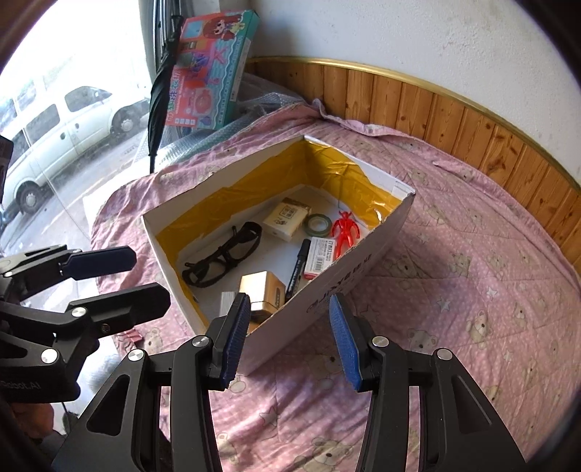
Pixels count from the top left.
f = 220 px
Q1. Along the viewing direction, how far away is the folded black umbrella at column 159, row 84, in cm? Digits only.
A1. 52.4

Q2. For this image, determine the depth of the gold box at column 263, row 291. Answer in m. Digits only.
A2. 0.255

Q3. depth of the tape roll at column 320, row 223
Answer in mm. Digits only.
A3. 388

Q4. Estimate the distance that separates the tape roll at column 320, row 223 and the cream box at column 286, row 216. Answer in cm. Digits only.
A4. 6.1

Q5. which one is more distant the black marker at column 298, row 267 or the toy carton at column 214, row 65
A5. toy carton

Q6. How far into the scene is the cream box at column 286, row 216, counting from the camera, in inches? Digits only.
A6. 14.8

